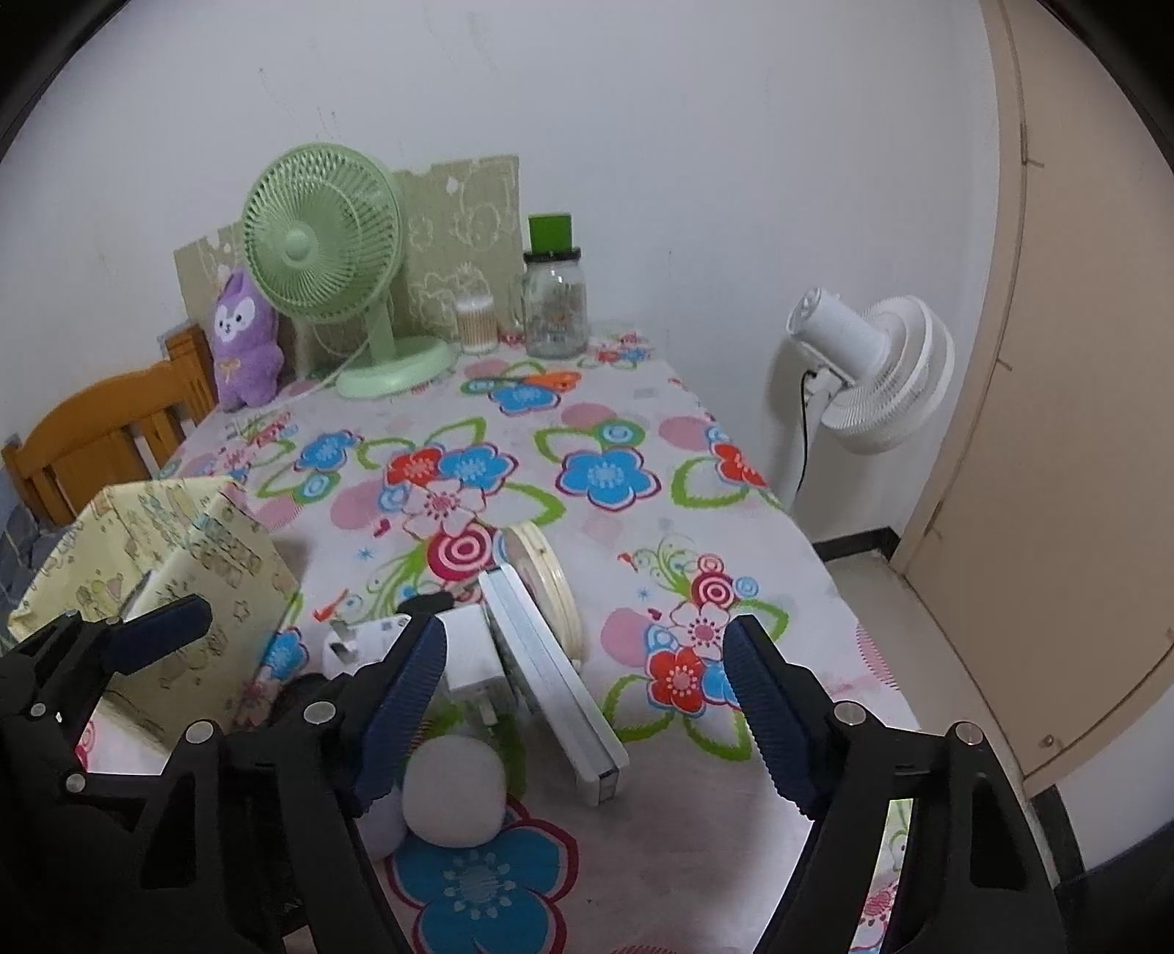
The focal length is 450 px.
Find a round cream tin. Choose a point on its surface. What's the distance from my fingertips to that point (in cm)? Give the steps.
Where the fingertips would meet: pixel (586, 627), depth ≈ 12.9 cm
Round cream tin: pixel (546, 579), depth ≈ 18.7 cm
Ahead = object depth - fingertip depth = 18.7 - 12.9 = 5.8 cm
Right of the fingertips ≈ -1.6 cm
Down from the fingertips ≈ -0.5 cm
Straight-line distance = √(ahead² + right² + down²) = √(5.8² + (-1.6)² + (-0.5)²) = 6.0 cm
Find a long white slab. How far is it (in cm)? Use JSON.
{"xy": [550, 675], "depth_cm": 17.9}
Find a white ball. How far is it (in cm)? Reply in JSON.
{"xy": [454, 795], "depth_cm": 15.9}
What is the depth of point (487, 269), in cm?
60.1
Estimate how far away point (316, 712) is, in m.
0.068
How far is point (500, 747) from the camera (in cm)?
19.2
